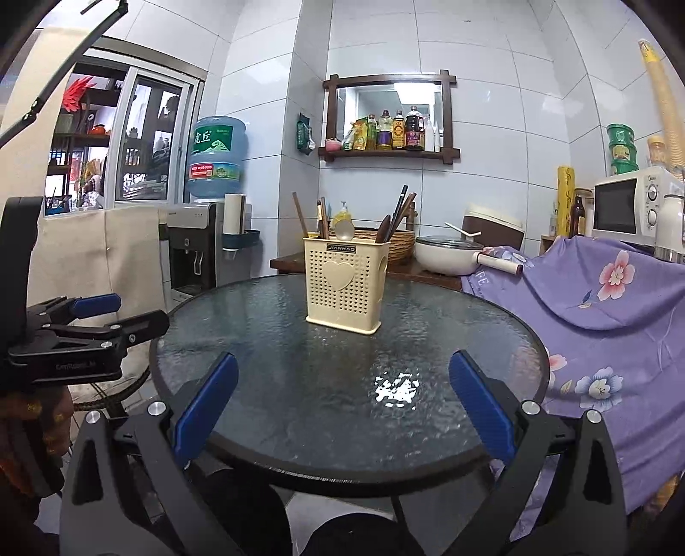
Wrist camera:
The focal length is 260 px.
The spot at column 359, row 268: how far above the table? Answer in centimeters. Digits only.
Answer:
11.7
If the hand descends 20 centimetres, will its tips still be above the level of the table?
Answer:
no
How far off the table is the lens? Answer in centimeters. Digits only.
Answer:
19.9
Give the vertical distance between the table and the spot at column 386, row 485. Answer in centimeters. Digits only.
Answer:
0.0
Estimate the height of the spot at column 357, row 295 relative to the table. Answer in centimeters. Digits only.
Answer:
7.0
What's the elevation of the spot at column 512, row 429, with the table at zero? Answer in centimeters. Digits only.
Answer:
13.9
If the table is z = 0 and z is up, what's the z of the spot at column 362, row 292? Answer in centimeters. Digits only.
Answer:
7.7
